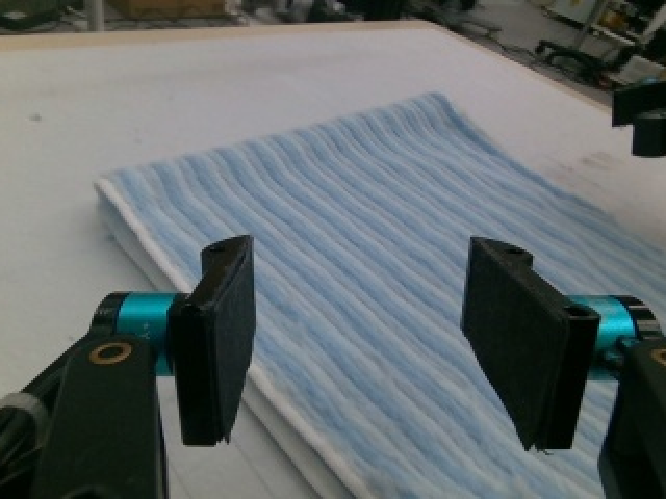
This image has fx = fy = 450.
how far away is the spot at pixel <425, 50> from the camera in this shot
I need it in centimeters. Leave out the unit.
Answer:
52.4
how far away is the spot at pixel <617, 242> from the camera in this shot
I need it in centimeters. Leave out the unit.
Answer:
29.6
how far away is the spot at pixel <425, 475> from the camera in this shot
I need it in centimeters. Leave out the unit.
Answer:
14.9
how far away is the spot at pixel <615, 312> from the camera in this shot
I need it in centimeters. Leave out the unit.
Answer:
7.6
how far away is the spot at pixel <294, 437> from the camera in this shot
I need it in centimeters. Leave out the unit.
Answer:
14.9
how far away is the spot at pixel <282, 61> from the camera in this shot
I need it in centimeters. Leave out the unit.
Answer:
39.3
